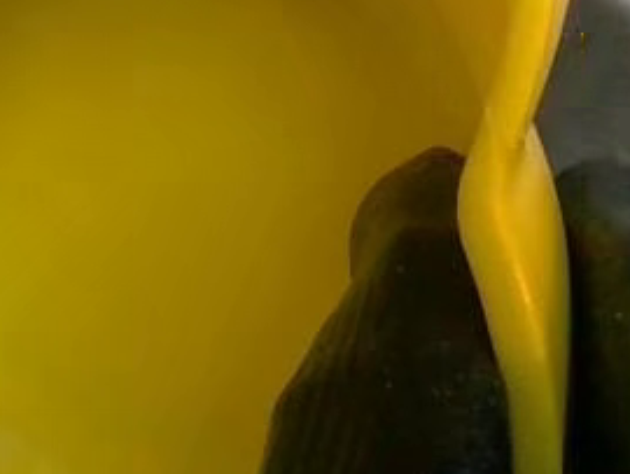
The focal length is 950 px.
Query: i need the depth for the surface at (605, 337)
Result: It's roughly 6.5 cm from the lens.
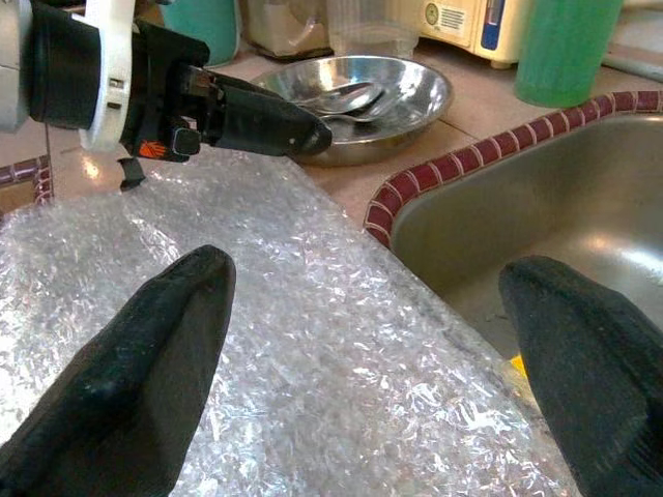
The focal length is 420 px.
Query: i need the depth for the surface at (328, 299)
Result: It's roughly 17.1 cm from the lens.
